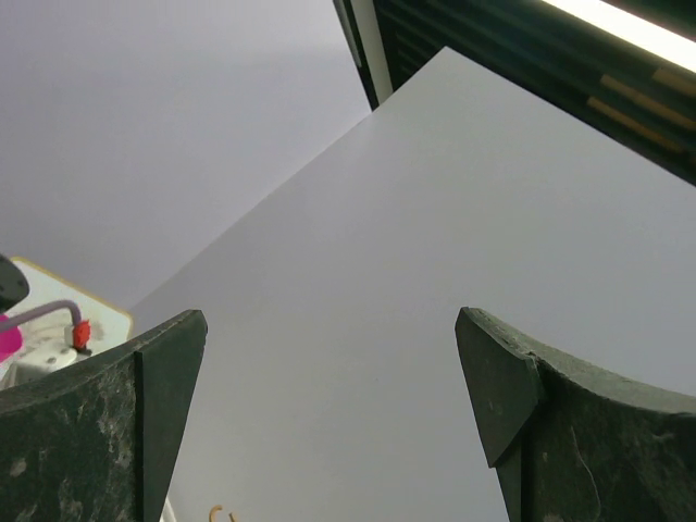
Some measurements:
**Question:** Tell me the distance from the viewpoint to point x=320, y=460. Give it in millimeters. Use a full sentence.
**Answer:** From where the picture was taken, point x=320, y=460 is about 832 millimetres away.

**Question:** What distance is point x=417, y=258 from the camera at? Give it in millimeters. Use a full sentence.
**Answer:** In this image, the depth of point x=417, y=258 is roughly 947 millimetres.

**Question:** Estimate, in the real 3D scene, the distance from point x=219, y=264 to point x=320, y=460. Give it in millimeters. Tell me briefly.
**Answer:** Straight-line distance, point x=219, y=264 to point x=320, y=460: 545 millimetres.

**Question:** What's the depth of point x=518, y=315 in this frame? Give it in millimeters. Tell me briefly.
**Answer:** The camera sees point x=518, y=315 at a depth of 832 millimetres.

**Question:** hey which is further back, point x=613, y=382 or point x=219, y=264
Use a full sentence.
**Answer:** Between point x=613, y=382 and point x=219, y=264, the greater distance from the camera belongs to point x=219, y=264.

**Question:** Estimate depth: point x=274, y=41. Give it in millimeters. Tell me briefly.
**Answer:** The scene depth at point x=274, y=41 is 872 millimetres.

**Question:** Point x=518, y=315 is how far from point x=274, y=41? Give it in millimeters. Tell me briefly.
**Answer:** The straight-line distance between point x=274, y=41 and point x=518, y=315 is 738 millimetres.

